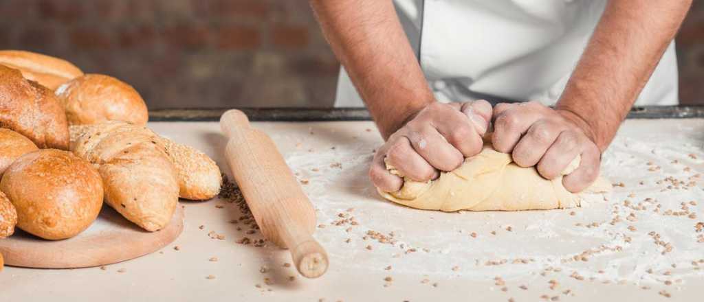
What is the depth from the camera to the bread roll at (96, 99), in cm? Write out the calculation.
Edges: (59, 98), (143, 99)
Actual size across the view ~ 14.0 cm
Apparent size = sqrt((143 - 59)**2 + (99 - 98)**2) = 84 px
Focal length ~ 800 px
Depth = focal length * actual size / apparent size = 800 * 14.0 / 84 = 133.3 cm
